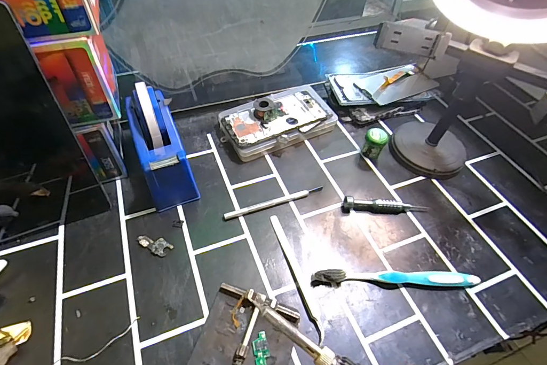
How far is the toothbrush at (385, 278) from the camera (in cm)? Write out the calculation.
Opposite edges: (310, 277), (480, 279)
True size across the line of sight ≈ 18.9 cm
Apparent size = √((480 − 310)² + (279 − 277)²) = 170 px
Focal length ≈ 300 px
Distance = focal length × true size / apparent size = 300 × 18.9 / 170 = 33.4 cm
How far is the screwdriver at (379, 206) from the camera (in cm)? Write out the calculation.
Opposite edges: (341, 205), (428, 208)
True size across the line of sight ≈ 11.5 cm
Apparent size = √((428 − 341)² + (208 − 205)²) = 87 px
Distance = focal length × true size / apparent size = 300 × 11.5 / 87 = 39.7 cm
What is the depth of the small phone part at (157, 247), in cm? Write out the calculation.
Opposite edges: (137, 236), (165, 255)
True size across the line of sight ≈ 4.0 cm
Apparent size = √((165 − 137)² + (255 − 236)²) = 34 px
Distance = focal length × true size / apparent size = 300 × 4.0 / 34 = 35.3 cm
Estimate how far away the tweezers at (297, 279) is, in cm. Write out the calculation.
Opposite edges: (275, 215), (323, 339)
True size across the line of sight ≈ 15.1 cm
Apparent size = √((323 − 275)² + (339 − 215)²) = 133 px
Distance = focal length × true size / apparent size = 300 × 15.1 / 133 = 34.1 cm
